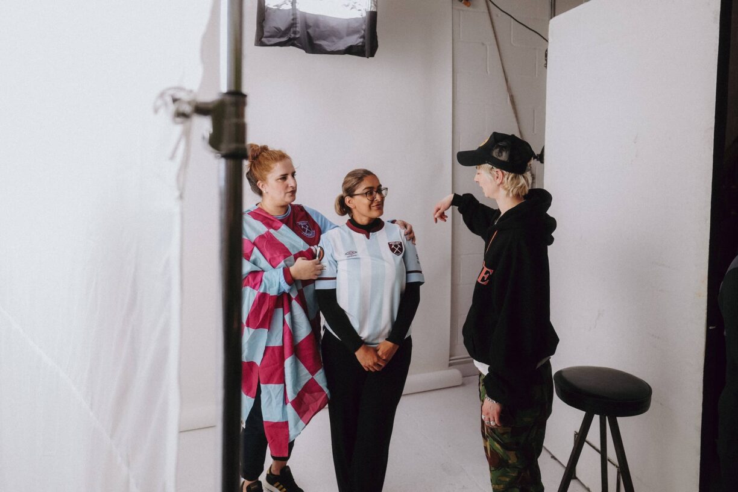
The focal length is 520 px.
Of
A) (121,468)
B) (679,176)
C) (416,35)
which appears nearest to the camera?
(121,468)

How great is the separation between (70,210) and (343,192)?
1.40m

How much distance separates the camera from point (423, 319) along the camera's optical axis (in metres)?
3.27

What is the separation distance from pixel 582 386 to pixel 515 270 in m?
0.42

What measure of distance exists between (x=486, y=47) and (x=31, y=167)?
3147 mm

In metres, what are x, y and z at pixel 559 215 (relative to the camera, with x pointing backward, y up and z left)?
(-2.32, 0.14, -0.86)

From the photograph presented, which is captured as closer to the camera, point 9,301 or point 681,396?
point 9,301

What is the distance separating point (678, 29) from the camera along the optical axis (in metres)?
1.69

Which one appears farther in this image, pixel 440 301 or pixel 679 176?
pixel 440 301

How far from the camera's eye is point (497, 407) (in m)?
1.59

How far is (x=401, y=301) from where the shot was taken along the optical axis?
1911mm

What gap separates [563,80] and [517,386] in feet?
4.63

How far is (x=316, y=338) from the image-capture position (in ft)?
6.75

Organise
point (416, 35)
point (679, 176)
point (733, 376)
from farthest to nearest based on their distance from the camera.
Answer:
point (416, 35), point (679, 176), point (733, 376)

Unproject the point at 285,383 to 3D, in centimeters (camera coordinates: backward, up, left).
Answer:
(-195, -52, 32)

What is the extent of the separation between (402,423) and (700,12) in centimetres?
228

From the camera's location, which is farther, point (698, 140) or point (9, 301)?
point (698, 140)

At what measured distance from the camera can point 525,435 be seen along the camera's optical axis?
1643mm

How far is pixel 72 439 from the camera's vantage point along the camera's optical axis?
60cm

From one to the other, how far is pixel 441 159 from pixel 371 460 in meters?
1.95

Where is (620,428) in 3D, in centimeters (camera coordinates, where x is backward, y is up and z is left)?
(-202, -72, -99)

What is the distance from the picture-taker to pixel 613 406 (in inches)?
59.7

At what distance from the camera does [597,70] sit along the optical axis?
2.06 meters
